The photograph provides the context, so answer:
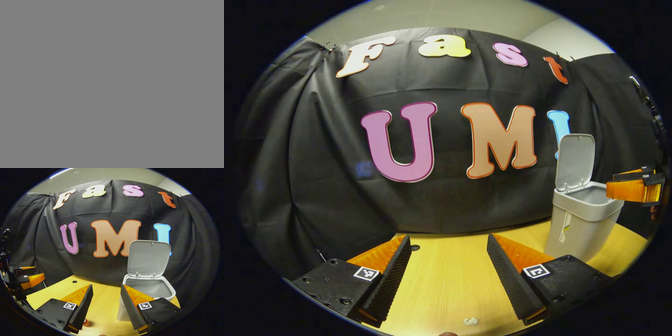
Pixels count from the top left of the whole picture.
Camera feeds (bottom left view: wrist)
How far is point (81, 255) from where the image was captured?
58.5cm

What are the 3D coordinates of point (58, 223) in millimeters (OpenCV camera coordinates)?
(-501, -307, 516)

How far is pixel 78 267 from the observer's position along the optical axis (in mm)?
633

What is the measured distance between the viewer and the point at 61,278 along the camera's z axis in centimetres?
62.6

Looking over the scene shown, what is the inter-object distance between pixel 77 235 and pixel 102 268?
0.361 metres

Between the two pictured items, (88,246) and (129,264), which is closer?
(129,264)

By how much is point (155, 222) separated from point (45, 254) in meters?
1.029

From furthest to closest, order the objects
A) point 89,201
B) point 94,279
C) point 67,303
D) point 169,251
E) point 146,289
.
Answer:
point 94,279 > point 89,201 > point 146,289 > point 169,251 > point 67,303

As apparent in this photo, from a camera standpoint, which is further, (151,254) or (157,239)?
(157,239)

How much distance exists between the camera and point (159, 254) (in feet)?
0.946

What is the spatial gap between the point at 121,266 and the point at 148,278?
0.869ft

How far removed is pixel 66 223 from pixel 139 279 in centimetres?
73.4

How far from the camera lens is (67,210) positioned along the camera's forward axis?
0.508 metres

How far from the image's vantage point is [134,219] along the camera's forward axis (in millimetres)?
490

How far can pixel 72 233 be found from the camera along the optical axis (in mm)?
543

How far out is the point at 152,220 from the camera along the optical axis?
19.27 inches

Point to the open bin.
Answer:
(148, 288)

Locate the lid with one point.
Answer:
(148,258)

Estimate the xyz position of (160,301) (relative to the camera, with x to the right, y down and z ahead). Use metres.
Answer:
(0.065, 0.072, 0.060)
